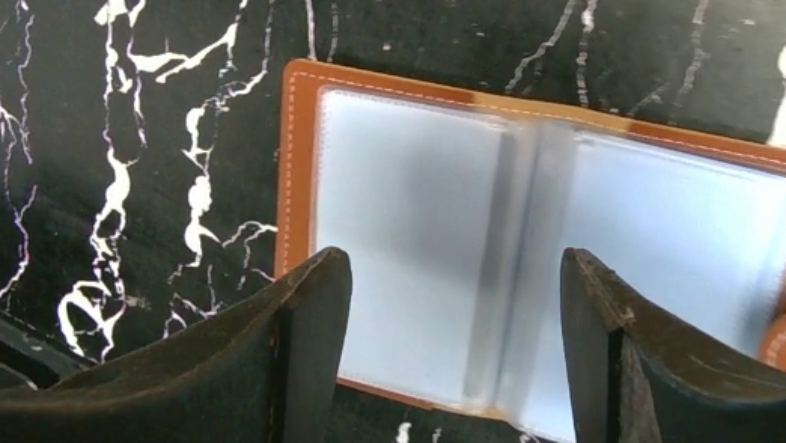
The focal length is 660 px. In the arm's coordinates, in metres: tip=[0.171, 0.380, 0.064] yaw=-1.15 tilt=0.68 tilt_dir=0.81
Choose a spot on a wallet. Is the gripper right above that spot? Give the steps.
Wallet: pixel (449, 180)
Where the gripper would land: (492, 218)
Gap right in the image ≈ -0.012 m
Gap up in the image ≈ 0.010 m
Image right, in the arm's axes = (cos(yaw), sin(yaw)) = (cos(-1.15), sin(-1.15)) = (0.408, -0.913)
Image up, in the arm's axes = (-sin(yaw), cos(yaw)) = (0.913, 0.408)
Move = gap right × image right + gap up × image up = -0.012 × (0.408, -0.913) + 0.010 × (0.913, 0.408) = (0.004, 0.015) m
Target = tip + move = (0.171, 0.380) + (0.004, 0.015) = (0.175, 0.395) m
Distance to move = √(0.004² + 0.015²) = 0.016 m
Lined up (within 0.02 m)? 0.016 < 0.02, so yes
